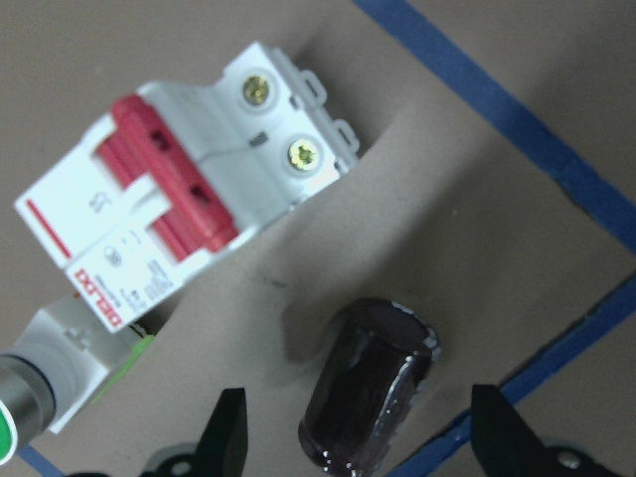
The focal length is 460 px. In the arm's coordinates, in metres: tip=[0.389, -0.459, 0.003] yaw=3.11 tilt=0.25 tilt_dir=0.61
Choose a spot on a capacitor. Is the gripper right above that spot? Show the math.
Capacitor: at (368, 389)
Going straight down, the gripper lands at: (356, 405)
Offset right in the picture ≈ 0.006 m
Offset up in the picture ≈ 0.020 m
Picture right, in the arm's axes = (cos(yaw), sin(yaw)) = (cos(3.11), sin(3.11)) = (-1.000, 0.032)
Picture up, in the arm's axes = (-sin(yaw), cos(yaw)) = (-0.032, -1.000)
Move = offset right * picture right + offset up * picture up = 0.006 * (-1.000, 0.032) + 0.020 * (-0.032, -1.000) = (-0.007, -0.020) m
Goal = tip + move = (0.389, -0.459) + (-0.007, -0.020) = (0.382, -0.479) m
Distance to move = sqrt((-0.007)^2 + (-0.020)^2) = 0.021 m
Lined up (within 0.02 m)? 0.021 >= 0.02, so no
